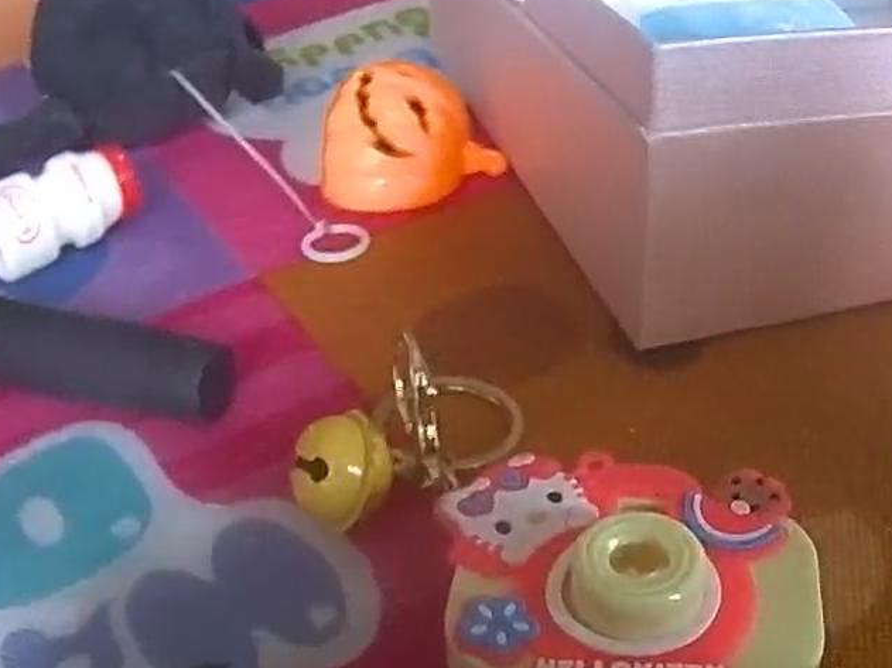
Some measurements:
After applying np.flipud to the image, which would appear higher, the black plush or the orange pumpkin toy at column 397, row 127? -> the orange pumpkin toy
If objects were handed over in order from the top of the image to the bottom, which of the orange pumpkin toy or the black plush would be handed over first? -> the black plush
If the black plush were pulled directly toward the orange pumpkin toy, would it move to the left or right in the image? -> right
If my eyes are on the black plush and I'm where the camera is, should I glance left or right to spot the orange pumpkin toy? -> right
